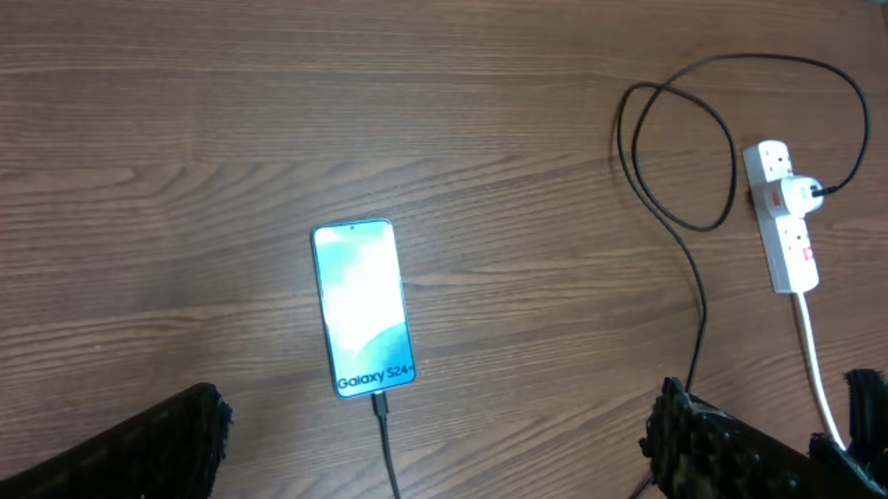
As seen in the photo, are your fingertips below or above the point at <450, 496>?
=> Above.
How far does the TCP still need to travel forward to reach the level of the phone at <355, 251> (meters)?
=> Around 0.309m.
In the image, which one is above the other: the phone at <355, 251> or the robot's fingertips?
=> The phone at <355, 251>.
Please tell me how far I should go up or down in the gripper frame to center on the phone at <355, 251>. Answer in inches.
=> Down 4.5in.
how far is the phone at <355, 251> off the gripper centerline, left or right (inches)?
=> Left 3.3in.
